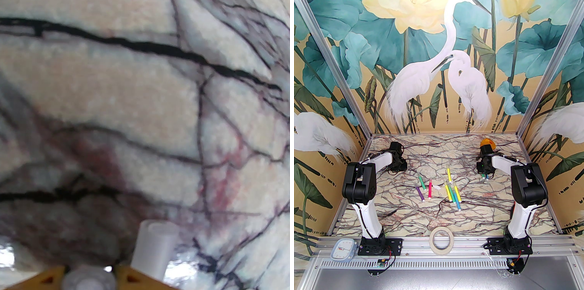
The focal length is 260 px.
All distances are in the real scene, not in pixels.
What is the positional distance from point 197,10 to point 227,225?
9.4cm

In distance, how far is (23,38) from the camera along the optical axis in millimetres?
74

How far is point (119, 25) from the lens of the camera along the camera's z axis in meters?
0.08

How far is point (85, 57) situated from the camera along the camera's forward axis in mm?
82

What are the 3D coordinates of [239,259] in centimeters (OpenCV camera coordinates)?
(5.4, 6.0, 12.1)

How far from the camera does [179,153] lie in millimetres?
98

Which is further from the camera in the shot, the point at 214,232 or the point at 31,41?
the point at 214,232

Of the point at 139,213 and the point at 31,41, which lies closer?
the point at 31,41

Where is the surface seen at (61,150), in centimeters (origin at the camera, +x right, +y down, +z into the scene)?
(-2.8, 0.2, 8.4)

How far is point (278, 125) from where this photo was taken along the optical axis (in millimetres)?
113

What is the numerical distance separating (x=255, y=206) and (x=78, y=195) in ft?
0.28

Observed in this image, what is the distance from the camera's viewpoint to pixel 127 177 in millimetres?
93

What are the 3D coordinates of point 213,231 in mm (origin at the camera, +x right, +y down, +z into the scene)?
(33, 39, 110)

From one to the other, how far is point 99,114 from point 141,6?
0.04 metres

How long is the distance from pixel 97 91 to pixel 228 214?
0.08 metres

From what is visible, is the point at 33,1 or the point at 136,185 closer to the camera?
the point at 33,1

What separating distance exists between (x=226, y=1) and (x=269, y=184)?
0.290 feet

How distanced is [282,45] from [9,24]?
125 millimetres

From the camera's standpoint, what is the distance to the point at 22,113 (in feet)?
0.26

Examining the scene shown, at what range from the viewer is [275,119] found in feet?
0.37

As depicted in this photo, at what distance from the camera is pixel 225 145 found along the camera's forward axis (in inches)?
4.09
